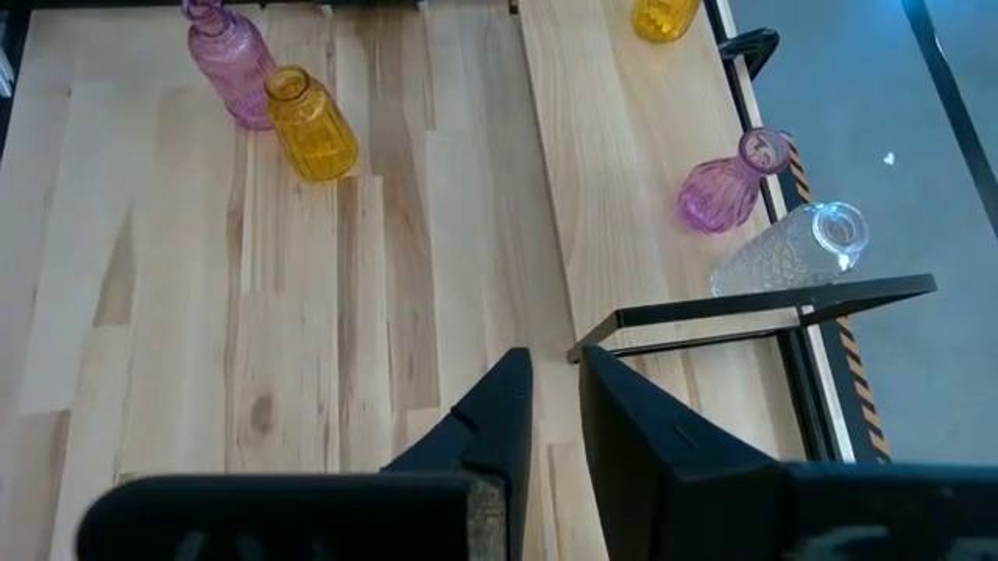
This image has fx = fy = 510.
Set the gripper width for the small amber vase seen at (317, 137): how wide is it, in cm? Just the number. 5.8
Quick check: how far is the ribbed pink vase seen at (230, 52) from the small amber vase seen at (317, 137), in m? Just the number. 0.098
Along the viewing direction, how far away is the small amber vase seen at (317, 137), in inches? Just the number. 17.4
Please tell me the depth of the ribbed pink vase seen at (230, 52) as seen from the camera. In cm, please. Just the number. 42.3
